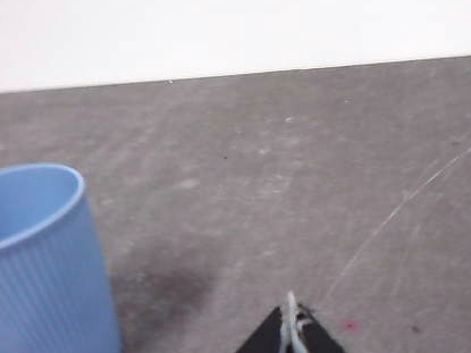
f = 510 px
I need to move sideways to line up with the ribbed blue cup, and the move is 5 inches left.
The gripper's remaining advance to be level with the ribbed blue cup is 3 inches.
